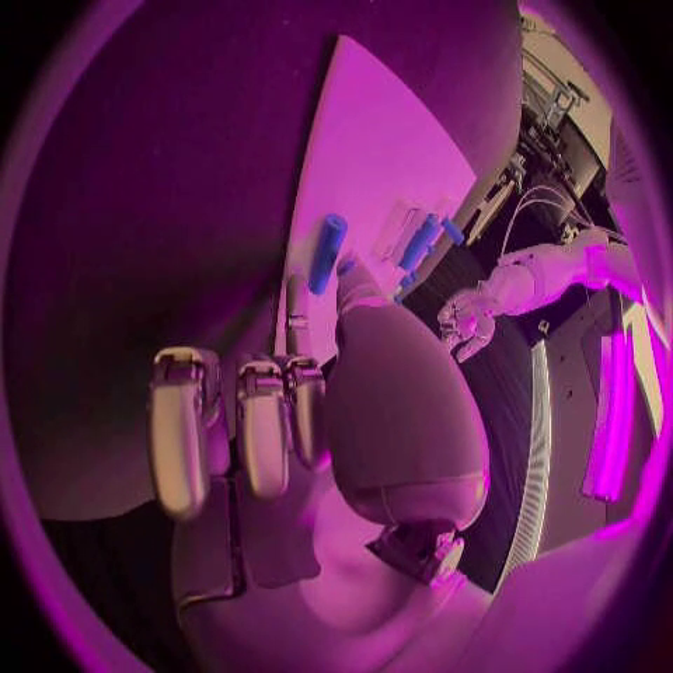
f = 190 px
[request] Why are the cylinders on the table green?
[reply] They're blue, not green.
[request] Need the closer of the spot at (369, 213) and the spot at (362, 149) to the camera.
[reply] the spot at (362, 149)
[request] What distance separates the spot at (236, 206) from the camera?
[reply] around 0.072 meters
[request] For this image, determine the depth of the small blue peg at (327, 253).
[reply] around 0.119 meters
[request] The spot at (260, 150) and the spot at (362, 192): which of them is farther from the lens?
[reply] the spot at (362, 192)
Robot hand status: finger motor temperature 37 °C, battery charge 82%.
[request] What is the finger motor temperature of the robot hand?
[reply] 37 °C
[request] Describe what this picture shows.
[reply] Seen through a round, purple-tinted fisheye view, a robot hand reaches toward a pale tabletop holding blue cylindrical objects, with another robotic hand and arm off to the right.
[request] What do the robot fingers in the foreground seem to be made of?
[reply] They seem to be made of smooth metal or hard plastic.
